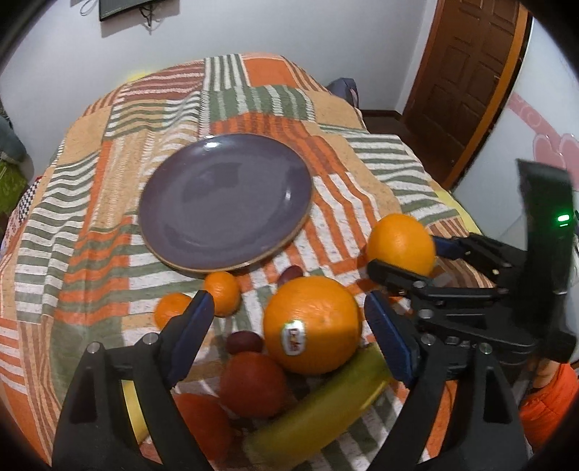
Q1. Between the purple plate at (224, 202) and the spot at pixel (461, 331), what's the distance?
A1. Roughly 23.0 centimetres

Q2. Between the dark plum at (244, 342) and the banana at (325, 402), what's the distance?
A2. Roughly 6.7 centimetres

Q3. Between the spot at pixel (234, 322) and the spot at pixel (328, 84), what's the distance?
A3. Roughly 152.8 centimetres

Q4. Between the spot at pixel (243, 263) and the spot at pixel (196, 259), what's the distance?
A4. Roughly 4.3 centimetres

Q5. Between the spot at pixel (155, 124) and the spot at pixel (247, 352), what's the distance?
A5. Roughly 38.6 centimetres

